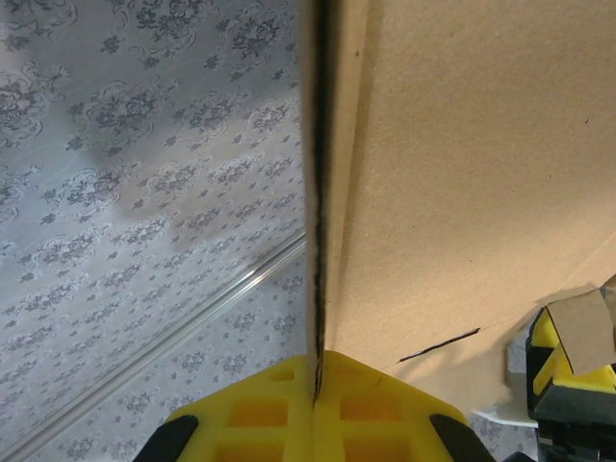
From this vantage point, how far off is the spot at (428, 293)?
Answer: 15.6 cm.
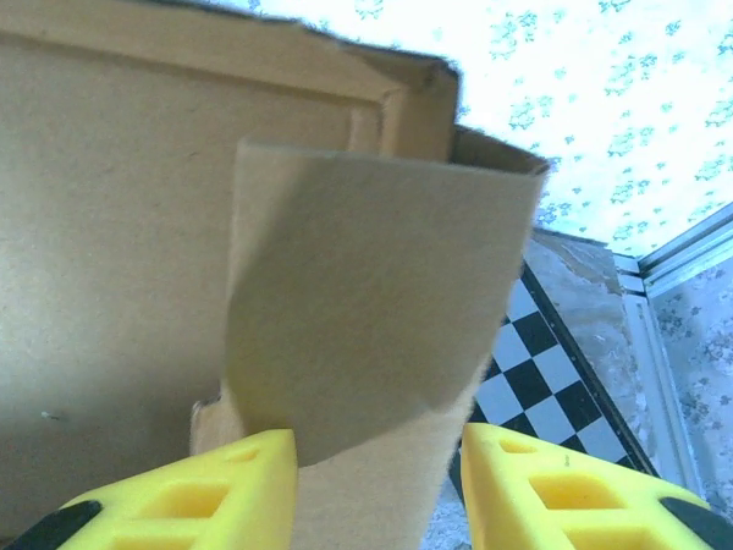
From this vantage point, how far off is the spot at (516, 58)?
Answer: 39.9 cm.
